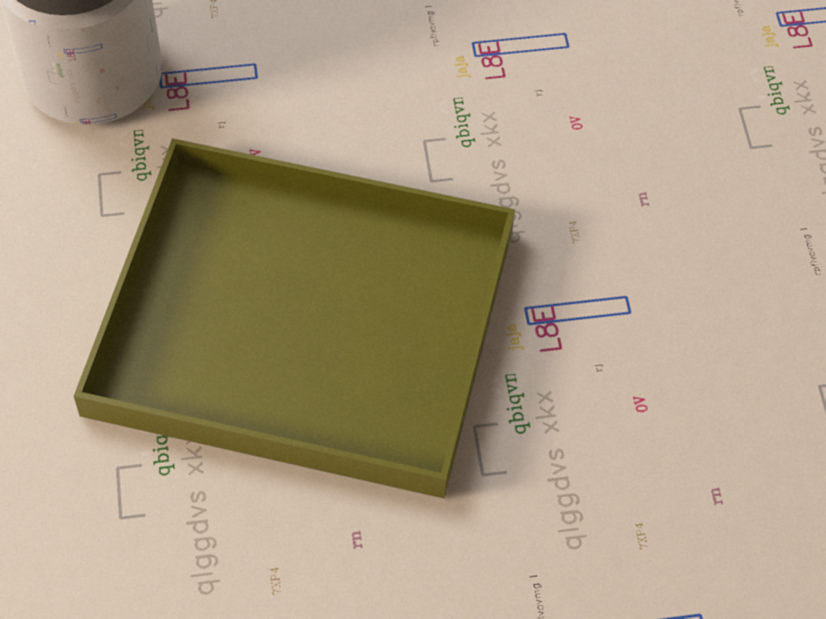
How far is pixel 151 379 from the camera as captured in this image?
877mm

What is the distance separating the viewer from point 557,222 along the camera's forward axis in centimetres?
93.1

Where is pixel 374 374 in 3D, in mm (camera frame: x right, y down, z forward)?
(-18, 31, 880)

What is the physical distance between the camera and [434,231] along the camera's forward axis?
36.34 inches

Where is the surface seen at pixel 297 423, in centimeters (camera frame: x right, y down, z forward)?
(-5.5, 5.4, 86.6)

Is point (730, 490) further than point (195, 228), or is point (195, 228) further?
point (195, 228)

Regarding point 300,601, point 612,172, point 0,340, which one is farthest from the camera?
point 612,172

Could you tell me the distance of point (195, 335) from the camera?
2.919 ft

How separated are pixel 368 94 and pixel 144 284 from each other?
0.164 metres

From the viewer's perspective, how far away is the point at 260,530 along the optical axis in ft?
2.758

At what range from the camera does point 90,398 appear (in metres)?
0.851

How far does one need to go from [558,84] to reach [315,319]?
0.639 feet

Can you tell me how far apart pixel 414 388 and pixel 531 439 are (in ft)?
0.201

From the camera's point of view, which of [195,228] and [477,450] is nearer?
[477,450]

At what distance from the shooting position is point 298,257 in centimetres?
91.4

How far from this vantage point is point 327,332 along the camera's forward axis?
0.892 metres

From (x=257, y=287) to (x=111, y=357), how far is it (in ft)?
0.261

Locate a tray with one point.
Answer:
(300, 317)
